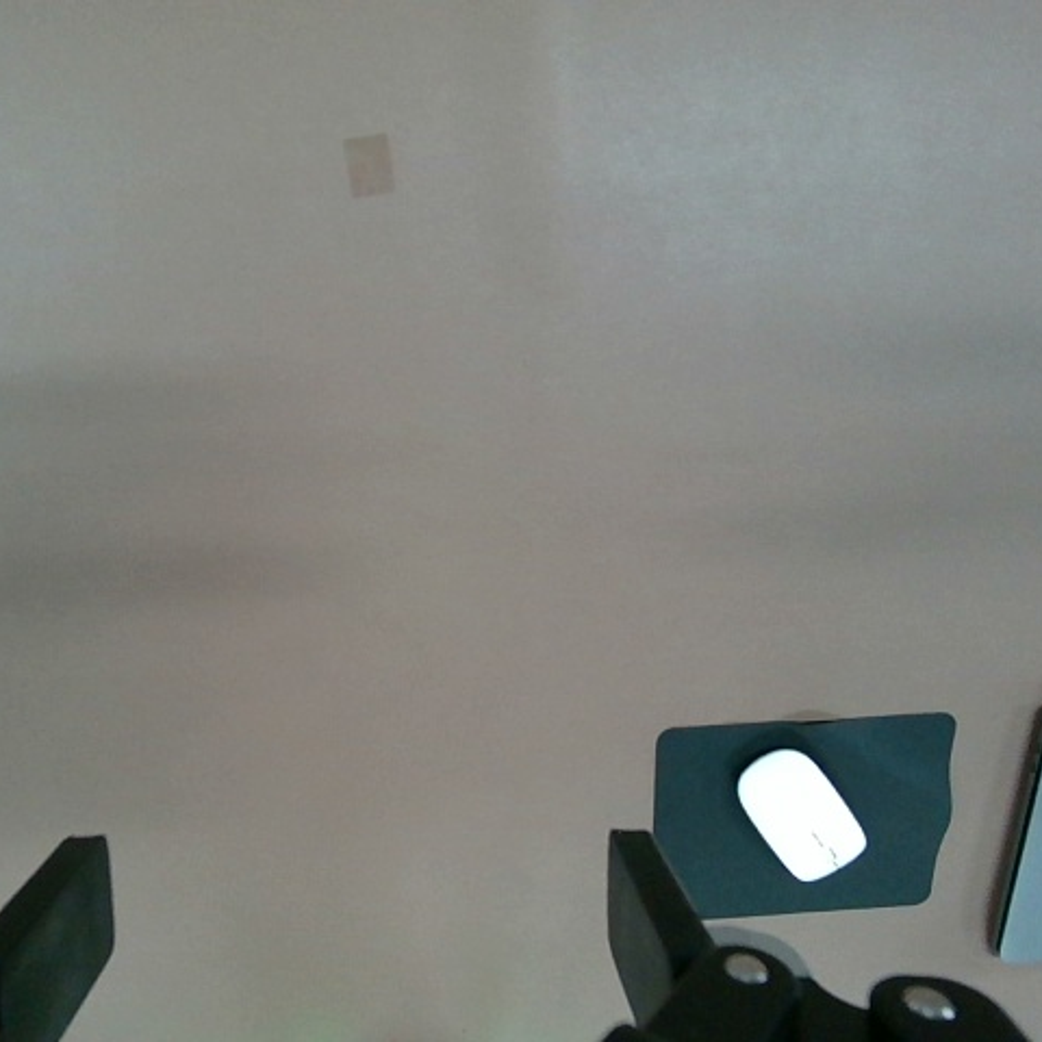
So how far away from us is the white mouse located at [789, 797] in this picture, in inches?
22.0
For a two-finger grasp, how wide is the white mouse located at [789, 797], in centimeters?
5.6
